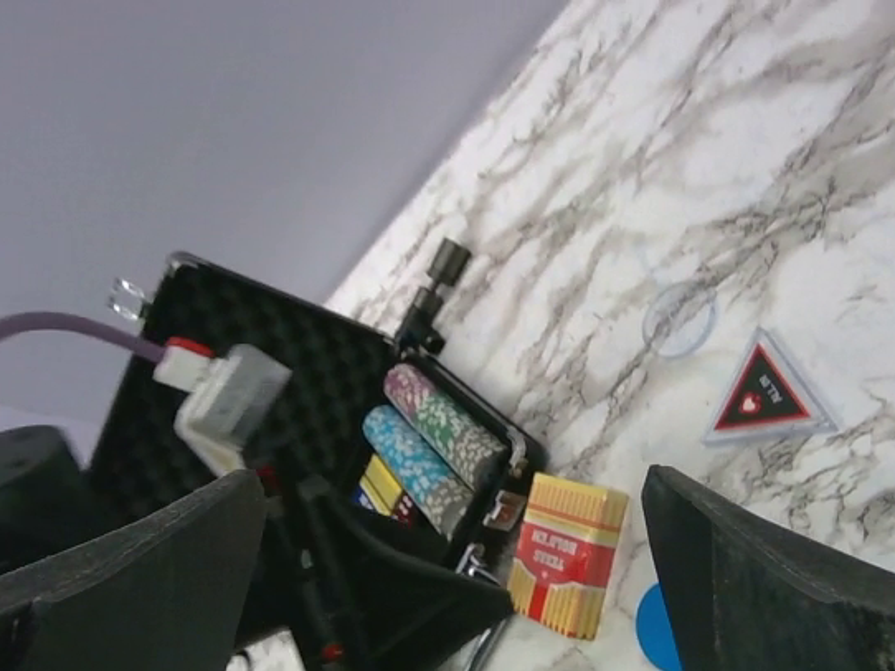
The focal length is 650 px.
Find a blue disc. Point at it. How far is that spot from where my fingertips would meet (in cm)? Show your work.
Where the fingertips would meet: at (451, 486), depth ~ 14.9 cm
Blue disc: at (651, 618), depth ~ 36.4 cm
Forward = object depth - fingertip depth = 36.4 - 14.9 = 21.5 cm
Right of the fingertips ~ 10.3 cm
Down from the fingertips ~ 10.3 cm
Distance = sqrt(forward**2 + right**2 + down**2) = sqrt(21.5**2 + 10.3**2 + 10.3**2) = 26.0 cm
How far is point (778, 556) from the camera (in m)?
0.091
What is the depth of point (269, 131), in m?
0.681
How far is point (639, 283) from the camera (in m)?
0.447
